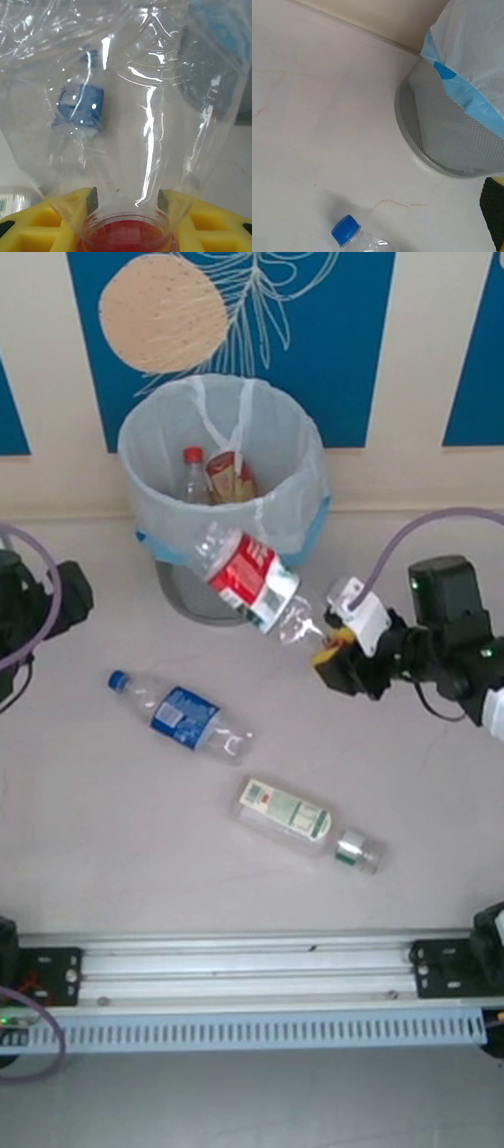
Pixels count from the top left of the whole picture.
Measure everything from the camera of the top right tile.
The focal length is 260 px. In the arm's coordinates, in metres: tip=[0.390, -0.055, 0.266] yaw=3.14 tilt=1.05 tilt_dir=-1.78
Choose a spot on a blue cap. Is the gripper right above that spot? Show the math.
Blue cap: at (346, 229)
Where the gripper would land: (281, 236)
Offset right in the picture: about 0.065 m
Offset up in the picture: about 0.006 m
Picture right, in the arm's axes = (cos(yaw), sin(yaw)) = (cos(3.14), sin(3.14)) = (-1.000, 0.002)
Picture up, in the arm's axes = (-sin(yaw), cos(yaw)) = (-0.002, -1.000)
Move = offset right * picture right + offset up * picture up = 0.065 * (-1.000, 0.002) + 0.006 * (-0.002, -1.000) = (-0.065, -0.006) m
Target = tip + move = (0.390, -0.055) + (-0.065, -0.006) = (0.325, -0.061) m
Length of the move = sqrt((-0.065)^2 + (-0.006)^2) = 0.065 m
Lined up (within 0.02 m)? 0.065 >= 0.02, so no
